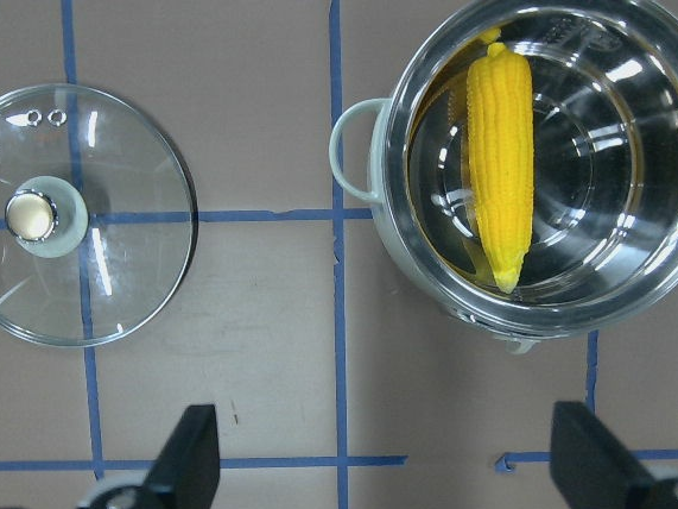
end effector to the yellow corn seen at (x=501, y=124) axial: 0.281 metres
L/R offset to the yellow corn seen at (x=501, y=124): 0.100 metres right
